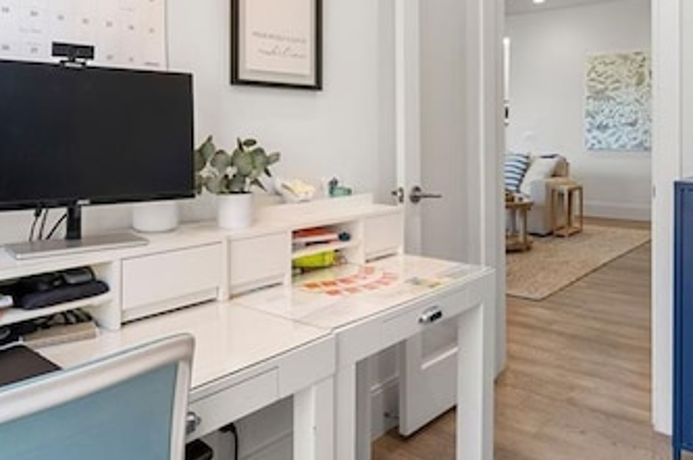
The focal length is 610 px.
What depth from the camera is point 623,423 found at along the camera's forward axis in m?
2.53

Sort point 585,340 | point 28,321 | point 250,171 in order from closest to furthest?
point 28,321 < point 250,171 < point 585,340

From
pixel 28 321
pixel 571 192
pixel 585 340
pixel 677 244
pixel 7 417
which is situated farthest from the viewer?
pixel 571 192

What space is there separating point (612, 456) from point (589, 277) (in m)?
2.62

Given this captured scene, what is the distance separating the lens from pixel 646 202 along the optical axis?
23.5ft

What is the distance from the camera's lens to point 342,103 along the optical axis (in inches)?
85.2

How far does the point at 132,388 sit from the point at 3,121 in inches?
27.6

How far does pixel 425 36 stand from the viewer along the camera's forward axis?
2.36 m

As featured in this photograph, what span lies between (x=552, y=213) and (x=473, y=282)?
4.84 m

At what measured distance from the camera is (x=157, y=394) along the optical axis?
85 cm

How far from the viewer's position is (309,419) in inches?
51.4

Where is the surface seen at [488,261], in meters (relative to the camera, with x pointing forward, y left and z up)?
(2.58, -0.60, -0.12)

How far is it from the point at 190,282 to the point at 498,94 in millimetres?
1752

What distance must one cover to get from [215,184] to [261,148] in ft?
0.68

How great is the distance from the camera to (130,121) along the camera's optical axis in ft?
4.54

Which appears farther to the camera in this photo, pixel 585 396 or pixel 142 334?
pixel 585 396

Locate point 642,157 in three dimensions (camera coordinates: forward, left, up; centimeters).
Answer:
(709, -349, 88)

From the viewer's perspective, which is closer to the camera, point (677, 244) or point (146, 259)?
point (146, 259)

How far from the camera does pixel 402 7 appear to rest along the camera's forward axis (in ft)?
6.83

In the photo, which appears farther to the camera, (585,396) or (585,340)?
(585,340)

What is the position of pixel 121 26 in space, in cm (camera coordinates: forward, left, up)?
(150, 57, 52)

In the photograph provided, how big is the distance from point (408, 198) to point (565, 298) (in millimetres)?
2425

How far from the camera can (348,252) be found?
1967 mm
